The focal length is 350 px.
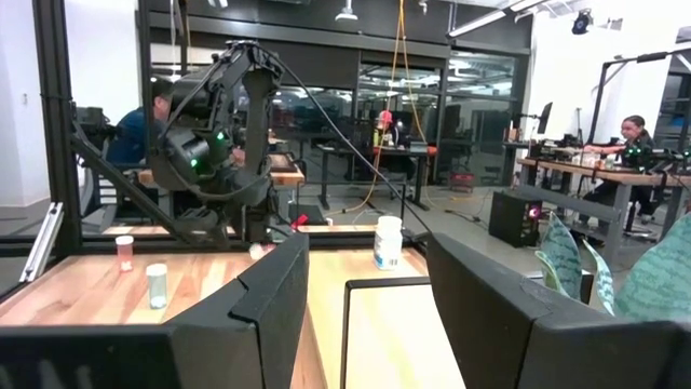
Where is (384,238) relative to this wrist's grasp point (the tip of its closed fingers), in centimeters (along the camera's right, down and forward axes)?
(6.2, 5.2, 47.2)

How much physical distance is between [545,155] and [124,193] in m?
3.670

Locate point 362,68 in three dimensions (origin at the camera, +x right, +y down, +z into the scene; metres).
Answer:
(0.275, -1.595, 4.464)

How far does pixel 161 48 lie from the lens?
140.75 inches

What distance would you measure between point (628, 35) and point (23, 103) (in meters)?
6.485

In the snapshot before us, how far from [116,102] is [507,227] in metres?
4.174

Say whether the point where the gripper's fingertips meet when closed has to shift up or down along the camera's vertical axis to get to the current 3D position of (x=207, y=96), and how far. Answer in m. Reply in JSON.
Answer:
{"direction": "up", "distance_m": 0.158}

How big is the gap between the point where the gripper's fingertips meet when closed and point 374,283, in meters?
0.139

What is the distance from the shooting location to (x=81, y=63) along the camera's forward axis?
344.2cm

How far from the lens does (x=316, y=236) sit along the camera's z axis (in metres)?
0.821

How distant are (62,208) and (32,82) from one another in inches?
150.94

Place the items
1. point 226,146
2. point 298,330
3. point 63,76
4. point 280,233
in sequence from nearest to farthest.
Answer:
point 298,330 < point 226,146 < point 63,76 < point 280,233

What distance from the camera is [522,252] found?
130.79 inches

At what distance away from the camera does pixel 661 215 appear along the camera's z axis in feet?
10.931

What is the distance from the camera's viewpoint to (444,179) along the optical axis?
16.289 ft

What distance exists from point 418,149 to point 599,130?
2074mm

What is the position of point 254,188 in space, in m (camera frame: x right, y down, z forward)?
(-0.144, -0.011, 0.594)

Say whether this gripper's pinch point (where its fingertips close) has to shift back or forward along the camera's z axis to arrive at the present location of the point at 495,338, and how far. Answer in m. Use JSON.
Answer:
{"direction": "back", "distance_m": 0.039}

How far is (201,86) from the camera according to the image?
49.8cm

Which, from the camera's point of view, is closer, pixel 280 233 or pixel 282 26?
pixel 280 233

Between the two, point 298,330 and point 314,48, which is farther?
point 314,48

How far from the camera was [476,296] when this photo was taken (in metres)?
0.076

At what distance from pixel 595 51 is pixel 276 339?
5.592 meters

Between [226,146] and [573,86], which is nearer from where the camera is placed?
[226,146]

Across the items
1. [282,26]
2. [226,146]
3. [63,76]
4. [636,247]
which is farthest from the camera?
[282,26]

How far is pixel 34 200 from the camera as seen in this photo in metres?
3.509

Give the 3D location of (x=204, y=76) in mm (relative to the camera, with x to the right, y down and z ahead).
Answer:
(-197, -173, 513)
